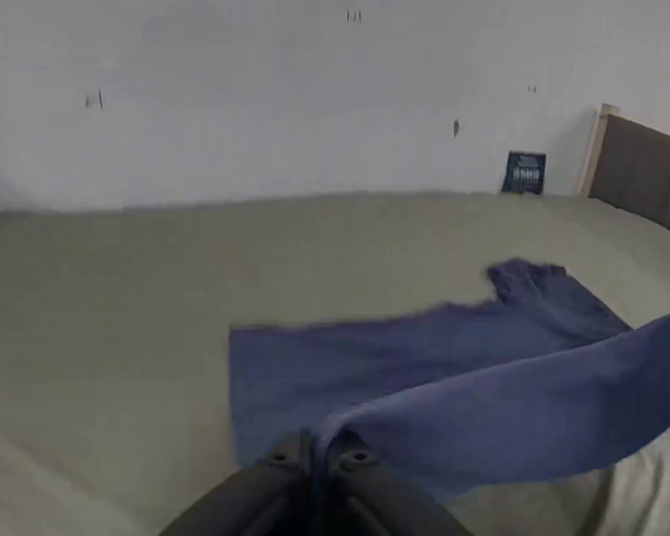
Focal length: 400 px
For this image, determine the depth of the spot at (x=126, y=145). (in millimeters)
876 mm

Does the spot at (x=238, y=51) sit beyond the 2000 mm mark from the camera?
No

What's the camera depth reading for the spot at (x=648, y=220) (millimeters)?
987 mm

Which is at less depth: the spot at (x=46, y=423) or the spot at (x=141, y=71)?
The spot at (x=46, y=423)

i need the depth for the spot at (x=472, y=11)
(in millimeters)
924 mm

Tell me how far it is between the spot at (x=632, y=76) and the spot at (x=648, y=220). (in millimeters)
638 mm

